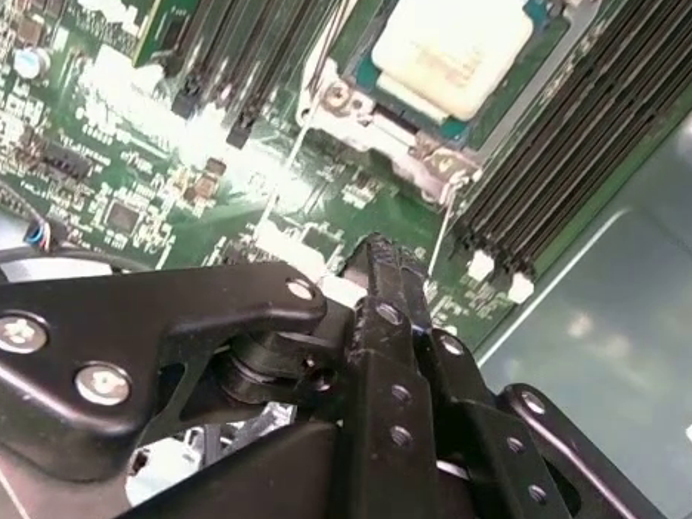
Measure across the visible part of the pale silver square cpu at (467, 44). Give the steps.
Real span ≈ 4.3 cm
Edges: (399, 3), (508, 69)
Apparent span = sqrt((508 - 399)^2 + (69 - 3)^2) = 127 px
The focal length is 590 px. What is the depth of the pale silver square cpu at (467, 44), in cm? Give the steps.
Depth = focal length * real span / apparent span = 590 * 4.3 / 127 = 20.0 cm
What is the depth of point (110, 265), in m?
0.249
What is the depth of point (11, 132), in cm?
21.6
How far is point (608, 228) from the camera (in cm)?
23.0
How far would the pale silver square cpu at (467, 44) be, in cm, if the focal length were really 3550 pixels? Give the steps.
Depth = focal length * real span / apparent span = 3550 * 4.3 / 127 = 120.2 cm
